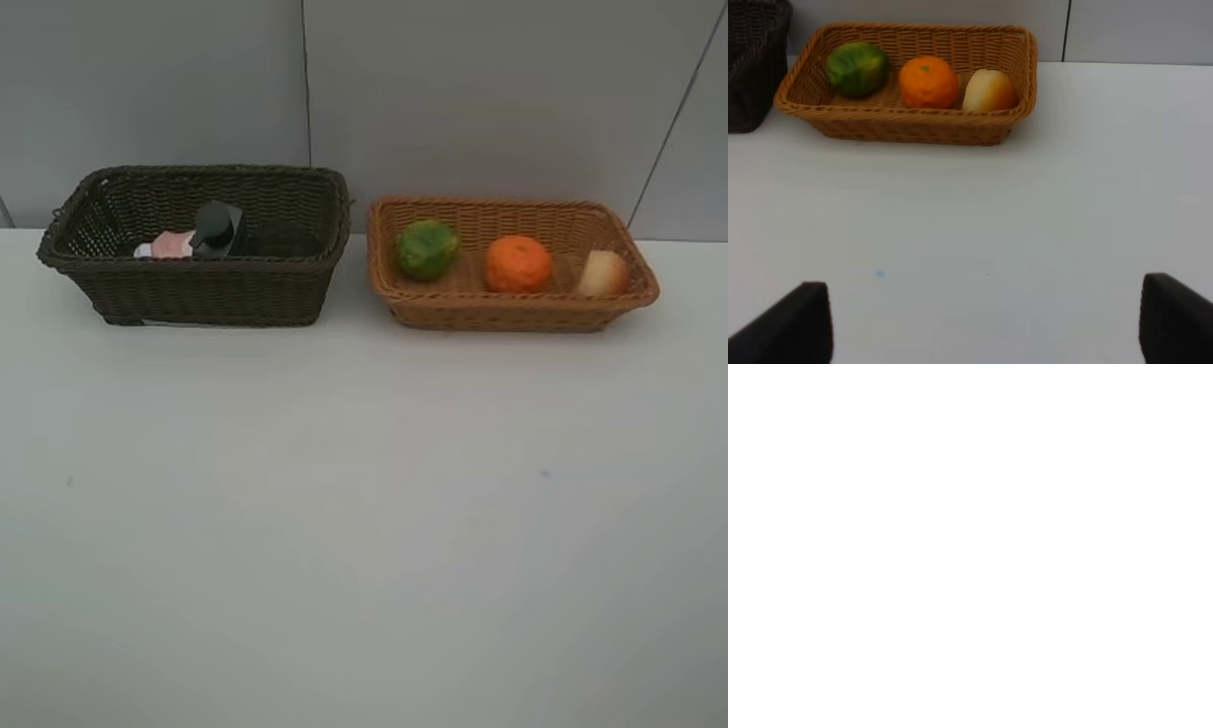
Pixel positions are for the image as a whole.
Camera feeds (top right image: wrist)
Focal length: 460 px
How far into the scene is the green fruit seen at (858, 68), counting from the camera?
A. 564 mm B. 266 mm C. 125 mm D. 59 mm
A

Measure the tan basket seen at (910, 125) for me, longest side.
A. 171 mm B. 516 mm C. 297 mm D. 897 mm
C

